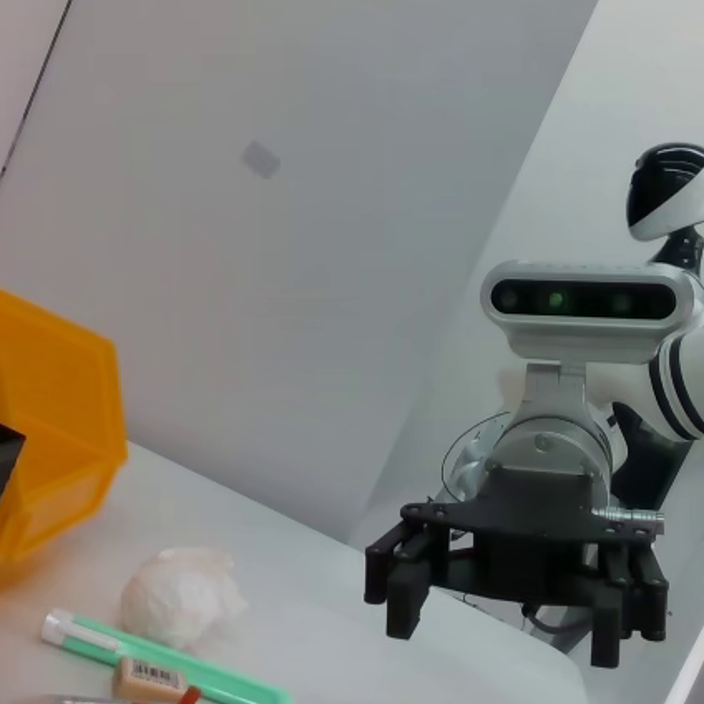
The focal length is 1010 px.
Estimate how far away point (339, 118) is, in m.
0.83
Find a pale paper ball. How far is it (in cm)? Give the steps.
Location: (181, 593)
Edges: (125, 630), (232, 562)
Apparent span = √((232 - 125)² + (630 - 562)²) = 127 px
Physical span ≈ 6.8 cm
Depth = focal length × physical span / apparent span = 1010 × 6.8 / 127 = 54.1 cm
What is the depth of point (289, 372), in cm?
86.2
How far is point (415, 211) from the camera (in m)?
0.84
